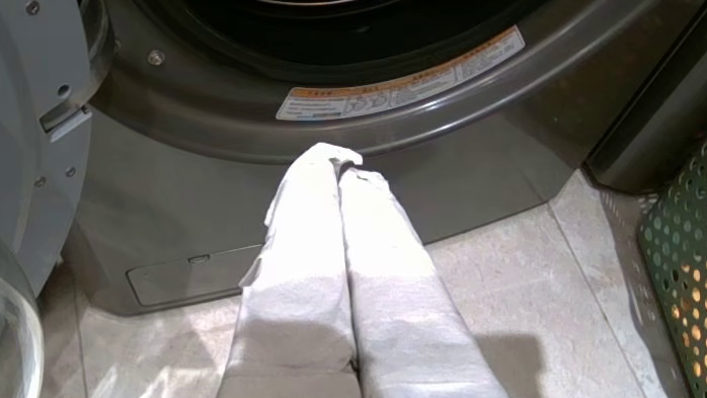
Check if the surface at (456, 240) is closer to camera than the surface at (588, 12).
no
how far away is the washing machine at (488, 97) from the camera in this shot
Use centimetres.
about 65.6 cm
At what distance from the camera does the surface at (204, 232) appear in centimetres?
about 67.7 cm
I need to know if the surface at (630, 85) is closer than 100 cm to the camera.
yes
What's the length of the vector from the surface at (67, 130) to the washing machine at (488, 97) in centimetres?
about 40.6 cm
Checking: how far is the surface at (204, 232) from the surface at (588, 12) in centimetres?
about 42.3 cm
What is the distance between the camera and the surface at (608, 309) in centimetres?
about 89.6 cm
